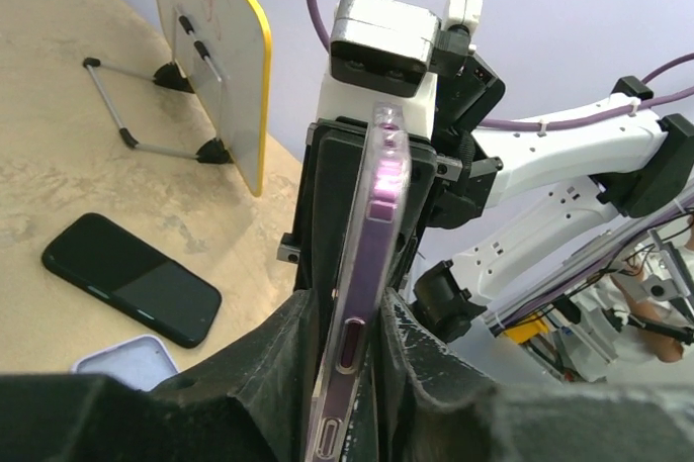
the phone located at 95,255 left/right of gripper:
left
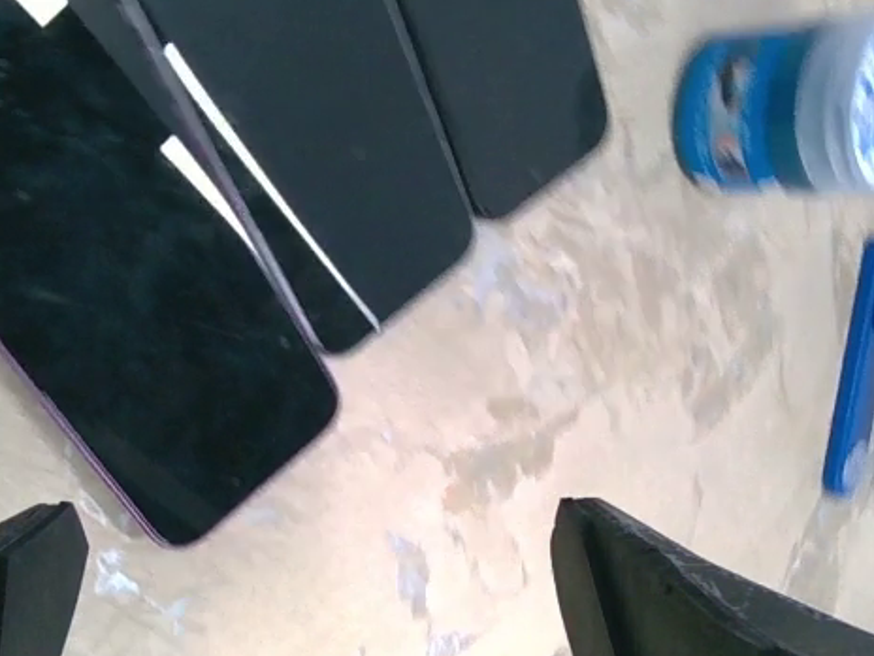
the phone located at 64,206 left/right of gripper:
left
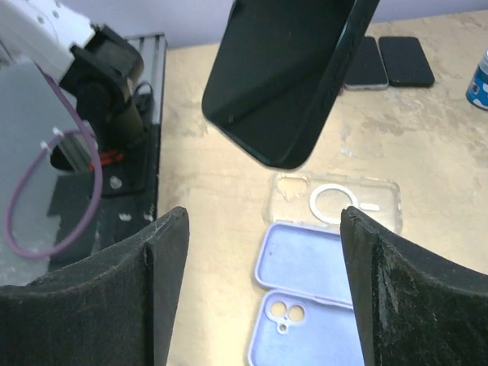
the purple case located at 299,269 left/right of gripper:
right
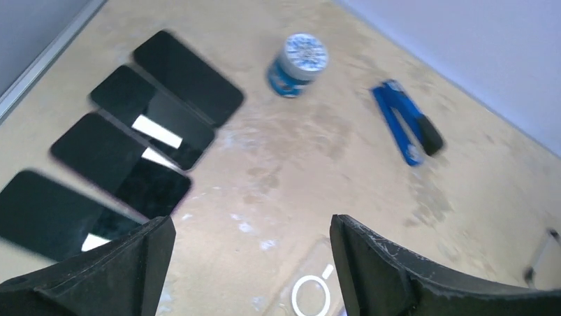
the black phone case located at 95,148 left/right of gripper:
left
